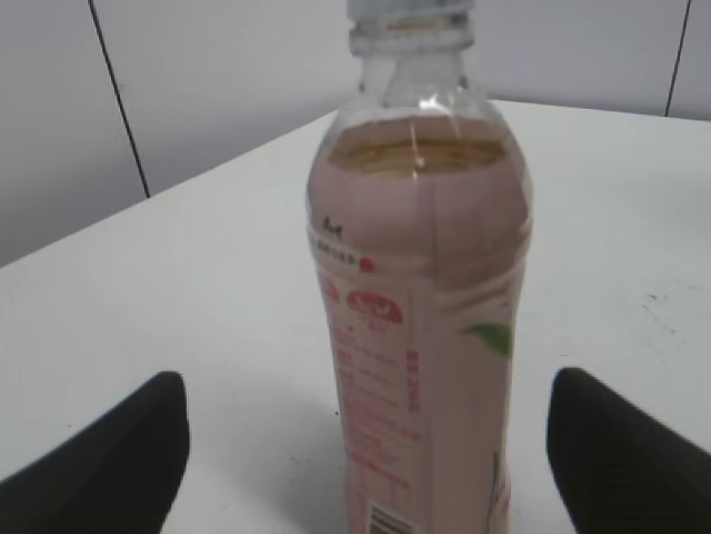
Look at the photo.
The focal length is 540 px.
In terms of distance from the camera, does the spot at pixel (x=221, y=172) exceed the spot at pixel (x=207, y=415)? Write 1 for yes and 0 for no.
1
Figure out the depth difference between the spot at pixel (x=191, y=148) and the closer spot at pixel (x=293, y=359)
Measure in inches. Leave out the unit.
11.2
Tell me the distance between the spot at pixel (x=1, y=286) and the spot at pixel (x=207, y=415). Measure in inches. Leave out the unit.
7.4
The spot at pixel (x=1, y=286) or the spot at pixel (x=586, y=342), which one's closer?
spot at pixel (x=586, y=342)
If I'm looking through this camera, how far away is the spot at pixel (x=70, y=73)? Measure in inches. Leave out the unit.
18.5
